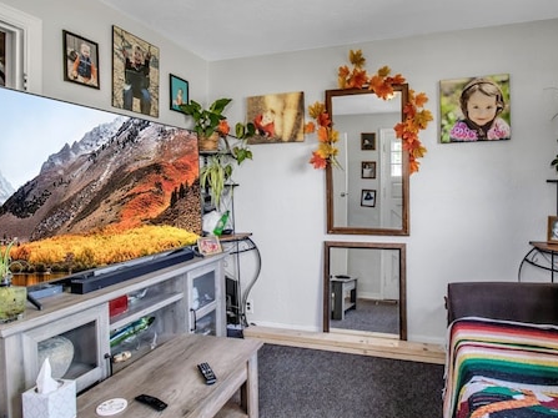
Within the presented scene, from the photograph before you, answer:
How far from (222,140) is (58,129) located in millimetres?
1569

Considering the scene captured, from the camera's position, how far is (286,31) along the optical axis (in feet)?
8.19

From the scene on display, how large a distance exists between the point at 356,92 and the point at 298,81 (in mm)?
496

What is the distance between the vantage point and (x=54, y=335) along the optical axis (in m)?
1.43

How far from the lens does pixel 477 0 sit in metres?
1.98

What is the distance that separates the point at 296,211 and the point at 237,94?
1.14m

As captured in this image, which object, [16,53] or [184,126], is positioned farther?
[184,126]

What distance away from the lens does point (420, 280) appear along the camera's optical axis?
2.54m

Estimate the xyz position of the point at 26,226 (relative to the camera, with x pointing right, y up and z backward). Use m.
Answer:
(-1.00, -0.07, -1.52)

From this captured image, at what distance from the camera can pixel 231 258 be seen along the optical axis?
10.3 ft

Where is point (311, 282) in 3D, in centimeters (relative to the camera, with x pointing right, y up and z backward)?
(28, -59, -287)

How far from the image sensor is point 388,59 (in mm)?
2544

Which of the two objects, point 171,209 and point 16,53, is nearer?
point 16,53

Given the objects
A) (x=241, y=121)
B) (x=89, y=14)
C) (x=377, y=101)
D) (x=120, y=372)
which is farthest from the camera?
(x=241, y=121)

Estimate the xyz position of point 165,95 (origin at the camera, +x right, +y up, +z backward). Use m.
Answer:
(-0.84, 0.87, -2.73)

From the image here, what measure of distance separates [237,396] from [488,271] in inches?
72.6

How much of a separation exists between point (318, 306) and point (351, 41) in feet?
6.89

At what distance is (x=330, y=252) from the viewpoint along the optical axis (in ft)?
9.09

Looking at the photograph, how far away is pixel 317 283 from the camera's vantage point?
2.85 metres

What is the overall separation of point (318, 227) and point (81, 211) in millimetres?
1651

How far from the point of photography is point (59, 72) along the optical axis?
1974 mm

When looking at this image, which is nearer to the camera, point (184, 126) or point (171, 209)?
point (171, 209)

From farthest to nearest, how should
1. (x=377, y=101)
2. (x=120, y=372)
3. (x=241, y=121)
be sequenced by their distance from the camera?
(x=241, y=121), (x=377, y=101), (x=120, y=372)
